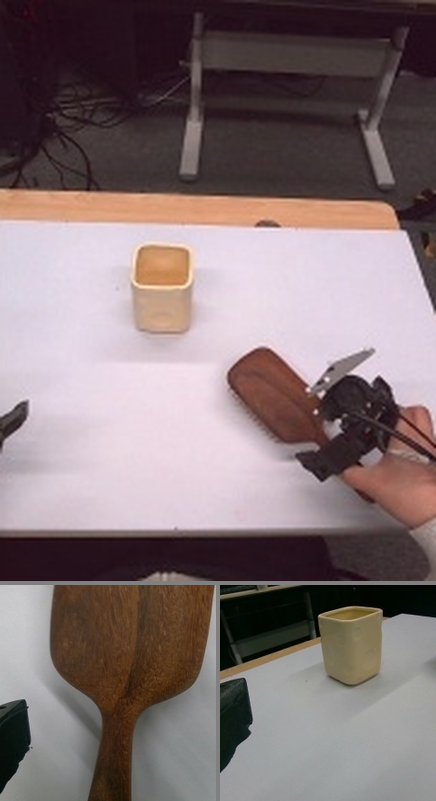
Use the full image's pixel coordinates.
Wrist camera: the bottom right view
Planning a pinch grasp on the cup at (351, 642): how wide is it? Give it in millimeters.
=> around 97mm
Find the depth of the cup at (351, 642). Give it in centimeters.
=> around 28.2cm
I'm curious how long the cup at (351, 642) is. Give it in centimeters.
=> around 14.0cm
